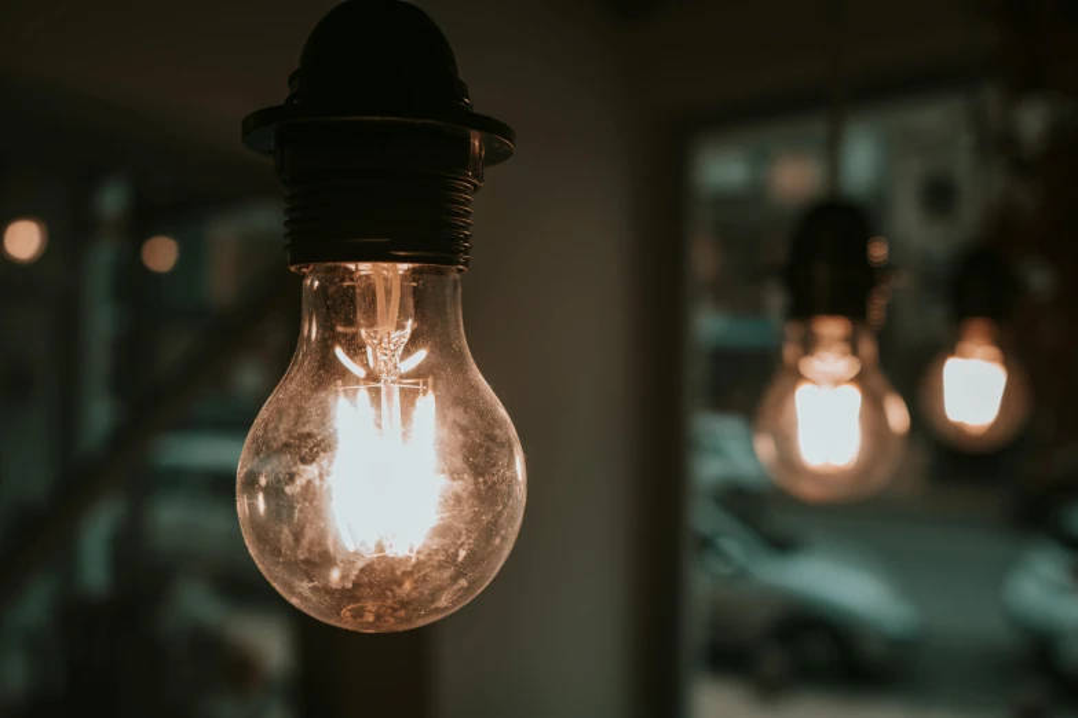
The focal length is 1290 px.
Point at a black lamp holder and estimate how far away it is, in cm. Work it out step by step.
Location: (830, 263)
Opposite edges: (825, 314), (837, 201)
Size in the image = sqrt((837 - 825)^2 + (314 - 201)^2) = 114 px
True size: about 4.1 cm
Depth = focal length * true size / size in the image = 1290 * 4.1 / 114 = 46.4 cm
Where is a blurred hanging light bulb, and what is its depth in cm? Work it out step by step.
Location: (832, 373)
Opposite edges: (829, 202), (832, 499)
Size in the image = sqrt((832 - 829)^2 + (499 - 202)^2) = 297 px
True size: about 10.9 cm
Depth = focal length * true size / size in the image = 1290 * 10.9 / 297 = 47.3 cm
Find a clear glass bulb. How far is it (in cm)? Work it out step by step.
Location: (380, 457)
Opposite edges: (377, 630), (386, 264)
Size in the image = sqrt((386 - 377)^2 + (630 - 264)^2) = 366 px
True size: about 8.3 cm
Depth = focal length * true size / size in the image = 1290 * 8.3 / 366 = 29.3 cm
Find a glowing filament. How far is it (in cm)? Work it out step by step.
Location: (384, 475)
Opposite edges: (383, 385), (386, 555)
Size in the image = sqrt((386 - 383)^2 + (555 - 385)^2) = 170 px
True size: about 3.8 cm
Depth = focal length * true size / size in the image = 1290 * 3.8 / 170 = 28.8 cm
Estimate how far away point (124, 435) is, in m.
0.570
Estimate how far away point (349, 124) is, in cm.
28.7
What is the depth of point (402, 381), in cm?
29.7
